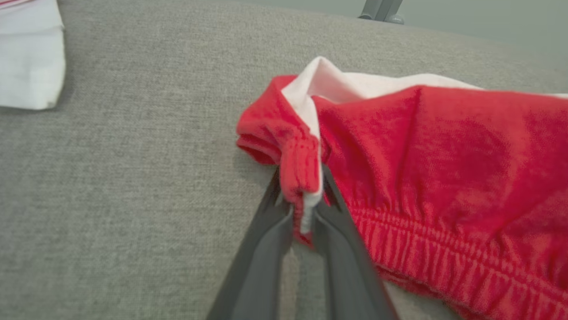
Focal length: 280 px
Q: How do point (269, 54) and point (123, 196) compare, which is closer to the camera?
A: That's point (123, 196).
Q: How far from the camera would you say point (133, 268) is? [cm]
A: Roughly 8.8 cm from the viewpoint.
Q: Estimate the distance between the camera and point (408, 290). [cm]
A: Close to 10.0 cm.
Q: Give me the range from the camera to point (429, 178). [cm]
A: That's 9.9 cm.
